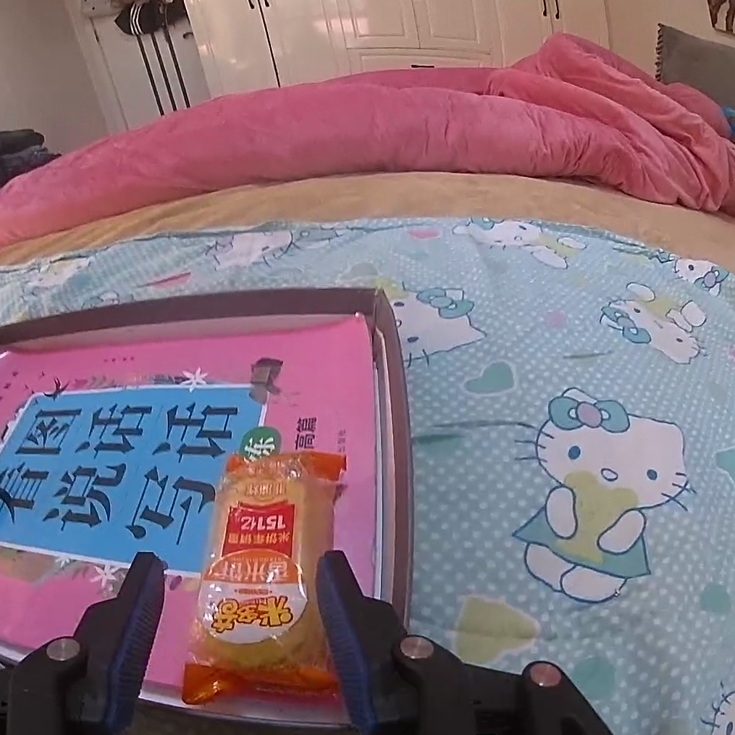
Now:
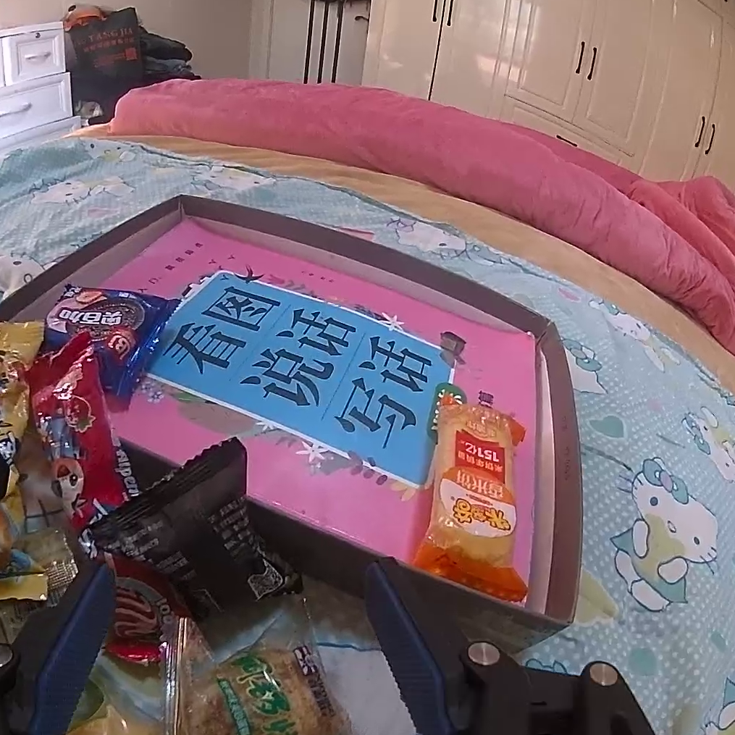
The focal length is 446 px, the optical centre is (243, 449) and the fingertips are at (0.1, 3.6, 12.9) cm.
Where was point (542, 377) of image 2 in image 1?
[382, 361]
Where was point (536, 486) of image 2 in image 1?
[378, 516]
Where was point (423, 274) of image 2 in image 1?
[219, 307]
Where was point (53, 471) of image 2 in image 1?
out of view
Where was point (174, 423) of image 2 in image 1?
out of view
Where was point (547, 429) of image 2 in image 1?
[383, 433]
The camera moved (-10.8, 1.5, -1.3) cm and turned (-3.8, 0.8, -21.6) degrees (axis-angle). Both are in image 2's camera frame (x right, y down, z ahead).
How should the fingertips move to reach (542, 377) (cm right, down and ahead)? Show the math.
In image 1: (382, 361)
Lens distortion: too large to triangulate
Depth by eye ~ 23.7 cm
Right of the camera ~ 19.2 cm
Down from the camera ~ -4.6 cm
Offset = (right, down, depth) - fingertips = (19.2, -4.6, 23.7) - (0.1, 3.6, 12.9) = (19.1, -8.2, 10.8) cm
Between the fingers? no
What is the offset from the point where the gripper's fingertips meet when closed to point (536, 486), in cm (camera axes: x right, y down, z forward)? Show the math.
In image 1: (378, 516)
Lens distortion: too large to triangulate
Depth by eye ~ 19.2 cm
Right of the camera ~ 15.0 cm
Down from the camera ~ 1.9 cm
Offset = (right, down, depth) - fingertips = (15.0, 1.9, 19.2) - (0.1, 3.6, 12.9) = (14.9, -1.7, 6.3) cm
Between the fingers? no
